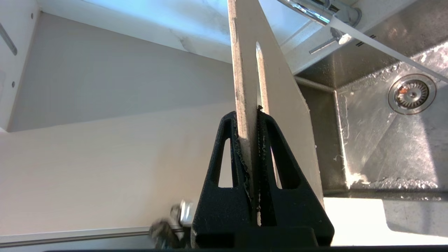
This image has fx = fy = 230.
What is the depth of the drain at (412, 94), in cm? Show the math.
Physical span ≈ 11.2 cm
Endpoints: (412, 74), (412, 113)
Span in the image = 113 - 74 = 39 px
Depth = focal length × physical span / span in the image = 230 × 11.2 / 39 = 66.1 cm
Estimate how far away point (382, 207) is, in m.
0.452
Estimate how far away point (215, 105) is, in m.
0.820
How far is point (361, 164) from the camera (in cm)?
72.7
